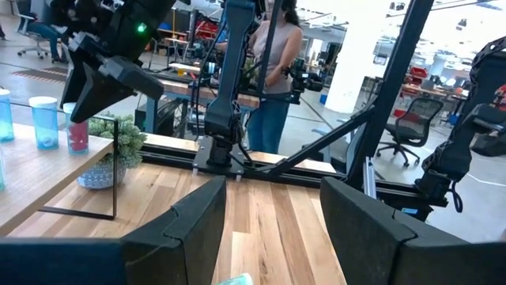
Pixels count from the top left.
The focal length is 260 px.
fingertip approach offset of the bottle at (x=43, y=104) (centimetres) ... 21
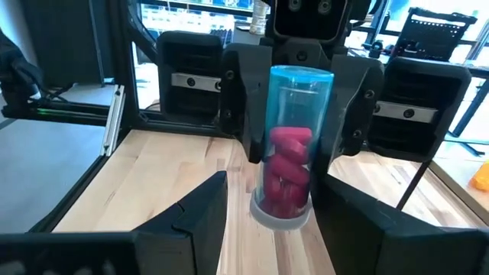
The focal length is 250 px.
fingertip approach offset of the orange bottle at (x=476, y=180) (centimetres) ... 17
